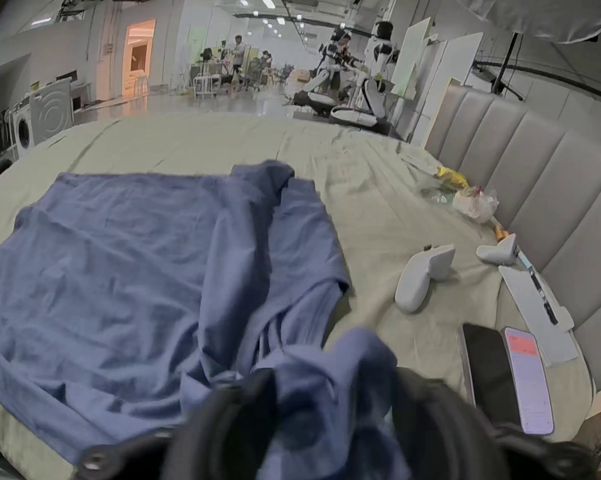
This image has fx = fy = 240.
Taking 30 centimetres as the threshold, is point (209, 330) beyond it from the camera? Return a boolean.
false
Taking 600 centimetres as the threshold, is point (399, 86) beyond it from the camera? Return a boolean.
false
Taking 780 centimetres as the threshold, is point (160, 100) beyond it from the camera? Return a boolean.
false
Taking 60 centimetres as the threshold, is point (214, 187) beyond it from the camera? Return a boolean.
false
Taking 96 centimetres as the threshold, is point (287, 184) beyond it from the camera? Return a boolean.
false
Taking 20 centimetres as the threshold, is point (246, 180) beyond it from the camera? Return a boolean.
true
